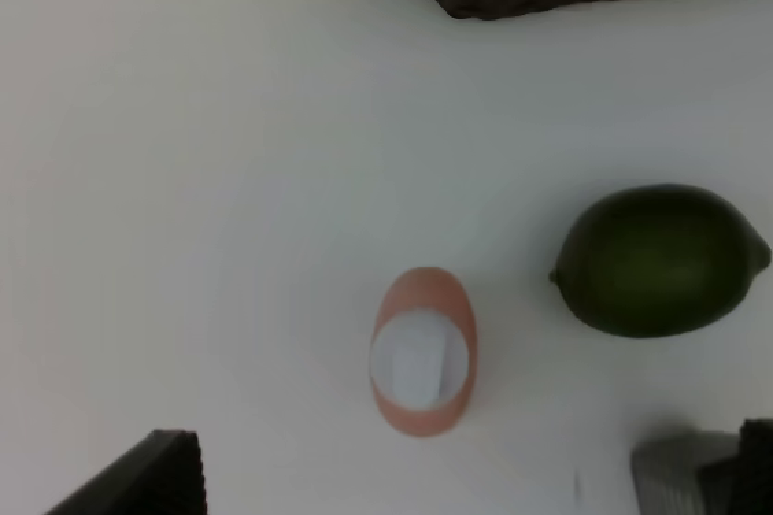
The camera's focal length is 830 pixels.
Query: Between the pink bottle and the green fruit, which is nearer the lens? Reply in plain English.
Result: The pink bottle is in front.
Query: width of the green fruit in centimetres? Reply in plain English.
Result: I'd put it at 6.8 centimetres.
Query: Estimate, in the real 3D scene, the distance from the green fruit at (659,259) to the pink bottle at (424,369). In centimetres, please. Reply in plain English.
Result: My estimate is 11.0 centimetres.
